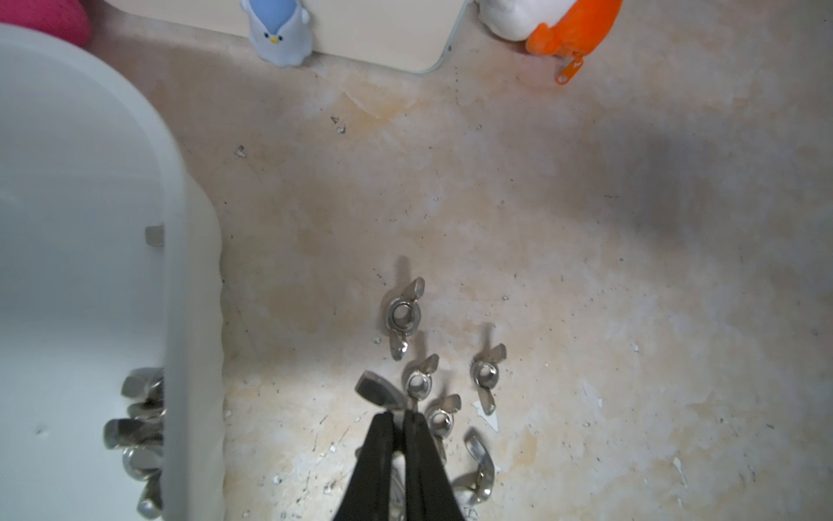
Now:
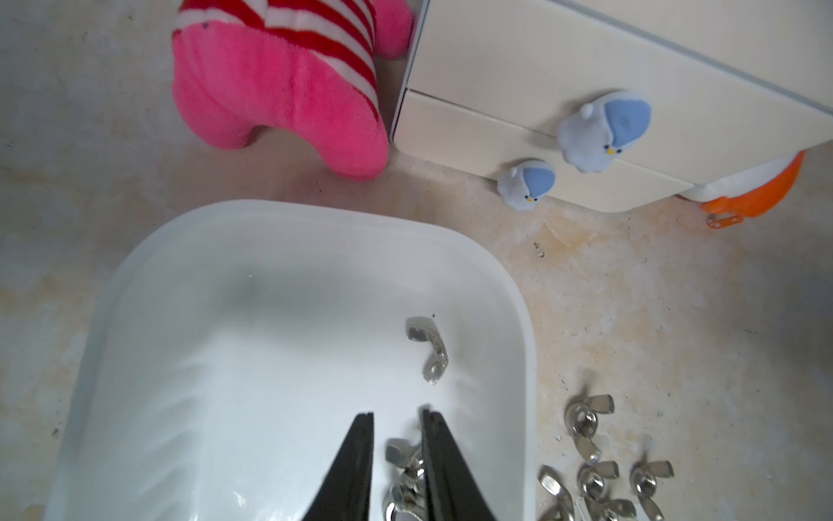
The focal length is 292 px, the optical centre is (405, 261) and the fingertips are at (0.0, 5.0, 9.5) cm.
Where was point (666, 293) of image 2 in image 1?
[507, 163]
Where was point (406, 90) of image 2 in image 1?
out of view
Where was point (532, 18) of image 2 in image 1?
out of view
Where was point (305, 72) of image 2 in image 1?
out of view
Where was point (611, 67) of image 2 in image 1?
out of view
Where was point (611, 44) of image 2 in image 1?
out of view
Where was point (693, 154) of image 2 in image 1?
out of view
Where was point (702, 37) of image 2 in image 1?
out of view
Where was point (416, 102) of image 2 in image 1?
out of view
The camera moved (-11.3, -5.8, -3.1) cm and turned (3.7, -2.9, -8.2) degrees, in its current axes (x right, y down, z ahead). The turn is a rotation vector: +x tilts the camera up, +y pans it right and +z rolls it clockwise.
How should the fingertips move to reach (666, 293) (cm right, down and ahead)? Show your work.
Match in image 1: (507, 163)
Lens distortion: small
Without the rotation = (507, 163) rotated by (-3.7, 2.9, 8.2) degrees = (534, 198)
Shift in x = 534 - 666 = -132 px
Pixels from centre = 534 - 405 = 129 px
Depth = (focal length * move right - pixels from centre * move ahead) / shift = (292 * (-11.3) - 129 * (-3.1)) / (-132) = (-3299.6 - (-399.9)) / (-132) = -2899.7 / (-132) = 22.0 cm
Right of the camera ~ 19.8 cm
Down from the camera ~ 2.3 cm
From the fingertips = (right, down, depth) - fingertips = (19.8, 2.3, 22.0) - (0.0, 5.0, 9.5) = (19.8, -2.7, 12.5) cm
Between the fingers? no
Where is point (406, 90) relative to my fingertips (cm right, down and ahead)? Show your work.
Match in image 1: out of view, so can't triangulate
Estimated depth ~ 14.0 cm
Right of the camera ~ 0.1 cm
Down from the camera ~ -7.7 cm
From the fingertips = (right, down, depth) - fingertips = (0.1, -7.7, 14.0) - (0.0, 5.0, 9.5) = (0.1, -12.7, 4.5) cm
Between the fingers? no
